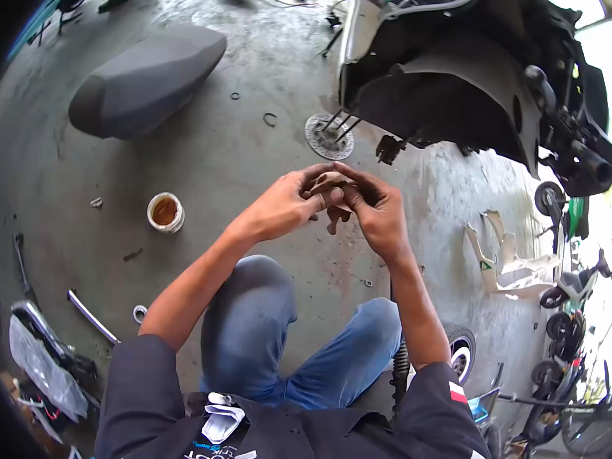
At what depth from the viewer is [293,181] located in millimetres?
290

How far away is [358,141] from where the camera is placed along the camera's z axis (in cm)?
92.9

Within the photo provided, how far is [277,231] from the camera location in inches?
10.91

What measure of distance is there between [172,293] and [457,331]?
1.228m

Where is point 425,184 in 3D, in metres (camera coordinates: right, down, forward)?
(0.603, -0.230, 1.073)

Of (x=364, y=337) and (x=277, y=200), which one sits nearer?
(x=277, y=200)

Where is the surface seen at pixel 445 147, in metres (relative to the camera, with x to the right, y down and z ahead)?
(0.840, -0.506, 1.198)

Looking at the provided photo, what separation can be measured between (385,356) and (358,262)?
41.1 centimetres

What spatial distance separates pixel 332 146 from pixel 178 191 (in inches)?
23.02

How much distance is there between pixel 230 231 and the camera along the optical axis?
0.281m

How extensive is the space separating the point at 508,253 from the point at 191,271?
1.809 meters

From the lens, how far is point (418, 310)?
0.317 metres

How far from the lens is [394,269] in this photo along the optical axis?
0.317 meters

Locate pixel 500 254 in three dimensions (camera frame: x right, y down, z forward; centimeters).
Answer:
(137.8, 18.5, 125.1)

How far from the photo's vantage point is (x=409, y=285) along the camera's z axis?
12.25 inches

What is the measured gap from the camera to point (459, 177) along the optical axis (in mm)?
1219

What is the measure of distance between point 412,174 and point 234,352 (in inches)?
42.06

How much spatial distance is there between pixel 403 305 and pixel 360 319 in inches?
8.15

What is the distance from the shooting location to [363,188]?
0.314 meters

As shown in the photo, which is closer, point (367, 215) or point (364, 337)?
point (367, 215)
